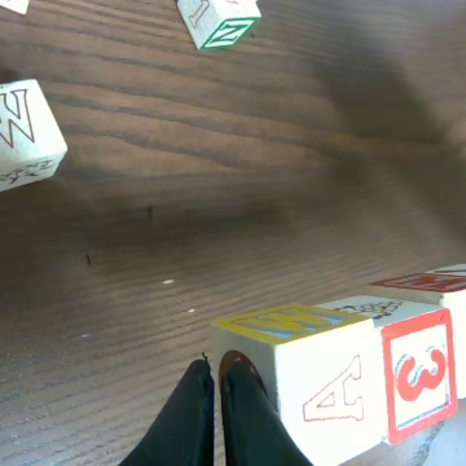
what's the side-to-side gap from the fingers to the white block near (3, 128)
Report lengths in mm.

For the fingers to line up with the white block near (3, 128), the hand should shift 74 mm to the left.

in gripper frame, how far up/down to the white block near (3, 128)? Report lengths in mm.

In the gripper's own frame, the vertical correction needed to align with the white block near (3, 128) is 42 mm up.

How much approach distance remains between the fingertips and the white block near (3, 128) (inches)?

Along where the gripper points, the separation between its tips and the white block near (3, 128) is 2.9 in.

